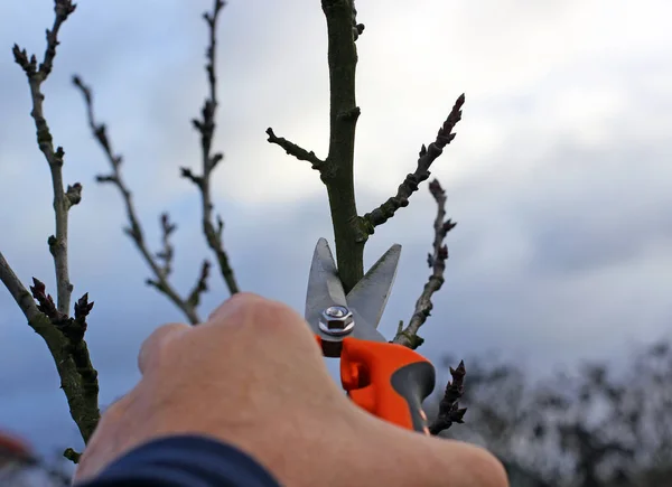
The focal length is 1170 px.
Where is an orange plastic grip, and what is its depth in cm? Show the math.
Pixel: (388, 381)
Edges: (343, 346), (428, 429)
Span in pixels = sqrt((428 - 343)^2 + (429 - 346)^2) = 119 px
True span: about 5.7 cm
Distance from the camera = focal length * true span / span in pixels = 1170 * 5.7 / 119 = 56.0 cm
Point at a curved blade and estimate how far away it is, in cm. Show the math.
Pixel: (323, 284)
Edges: (318, 334), (325, 239)
Span in pixels = sqrt((325 - 318)^2 + (334 - 239)^2) = 95 px
True span: about 5.8 cm
Distance from the camera = focal length * true span / span in pixels = 1170 * 5.8 / 95 = 71.4 cm
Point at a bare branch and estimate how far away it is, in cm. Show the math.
Pixel: (133, 217)
Edges: (73, 76), (192, 322)
Span in pixels = sqrt((192 - 73)^2 + (322 - 76)^2) = 273 px
True span: about 18.4 cm
Distance from the camera = focal length * true span / span in pixels = 1170 * 18.4 / 273 = 78.9 cm
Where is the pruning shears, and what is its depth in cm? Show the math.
Pixel: (363, 342)
Edges: (318, 241), (426, 433)
Span in pixels = sqrt((426 - 318)^2 + (433 - 241)^2) = 220 px
True span: about 11.3 cm
Distance from the camera = focal length * true span / span in pixels = 1170 * 11.3 / 220 = 60.1 cm
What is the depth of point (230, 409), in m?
0.44
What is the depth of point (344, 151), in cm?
75.2
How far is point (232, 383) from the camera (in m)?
0.44
